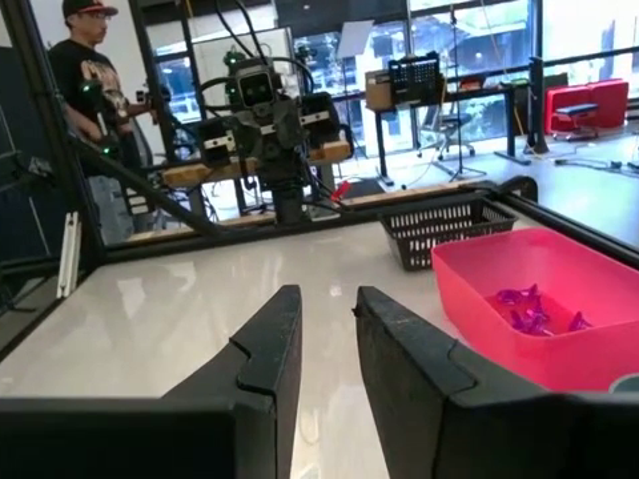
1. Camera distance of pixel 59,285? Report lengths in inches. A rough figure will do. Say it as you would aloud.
Twenty-six inches.
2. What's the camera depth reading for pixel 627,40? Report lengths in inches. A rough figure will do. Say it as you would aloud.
One hundred seventy-two inches.
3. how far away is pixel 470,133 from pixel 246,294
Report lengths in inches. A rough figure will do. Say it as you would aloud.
One hundred seventy-seven inches.
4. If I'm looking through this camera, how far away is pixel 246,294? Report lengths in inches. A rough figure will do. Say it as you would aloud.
Twenty-two inches.
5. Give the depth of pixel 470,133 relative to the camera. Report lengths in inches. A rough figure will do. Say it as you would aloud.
One hundred eighty inches.
